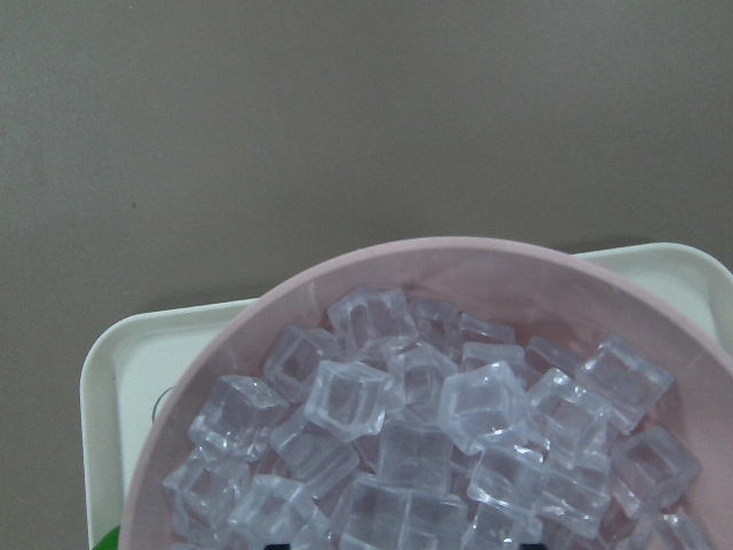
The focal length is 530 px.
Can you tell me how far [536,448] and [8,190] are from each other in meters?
0.295

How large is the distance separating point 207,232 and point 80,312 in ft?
0.260

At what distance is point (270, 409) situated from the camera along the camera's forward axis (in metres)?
0.181

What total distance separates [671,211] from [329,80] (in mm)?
178

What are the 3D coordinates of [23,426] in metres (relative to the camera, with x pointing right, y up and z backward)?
(-0.178, -0.078, -0.274)

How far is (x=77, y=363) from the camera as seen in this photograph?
27.4cm

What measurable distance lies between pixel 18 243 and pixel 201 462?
0.190 metres

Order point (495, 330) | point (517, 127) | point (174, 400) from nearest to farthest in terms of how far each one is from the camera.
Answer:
point (174, 400), point (495, 330), point (517, 127)

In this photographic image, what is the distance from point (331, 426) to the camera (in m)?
0.182

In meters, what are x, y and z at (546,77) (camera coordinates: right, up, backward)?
(0.088, 0.098, -0.260)

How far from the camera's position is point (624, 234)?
248 millimetres

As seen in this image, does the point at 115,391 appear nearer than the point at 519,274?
No

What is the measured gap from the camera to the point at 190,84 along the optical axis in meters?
0.283

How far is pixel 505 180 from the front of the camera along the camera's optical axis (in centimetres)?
25.7

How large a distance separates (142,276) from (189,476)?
0.438 feet

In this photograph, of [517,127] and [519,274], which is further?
[517,127]

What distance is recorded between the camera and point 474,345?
0.646 feet

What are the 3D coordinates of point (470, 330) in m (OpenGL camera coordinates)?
(0.040, -0.020, -0.203)

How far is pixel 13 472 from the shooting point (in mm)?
273

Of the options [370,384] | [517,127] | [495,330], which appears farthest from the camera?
[517,127]

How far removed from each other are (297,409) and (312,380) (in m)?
0.011

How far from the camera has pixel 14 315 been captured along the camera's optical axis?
282mm

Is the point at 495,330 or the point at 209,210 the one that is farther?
the point at 209,210
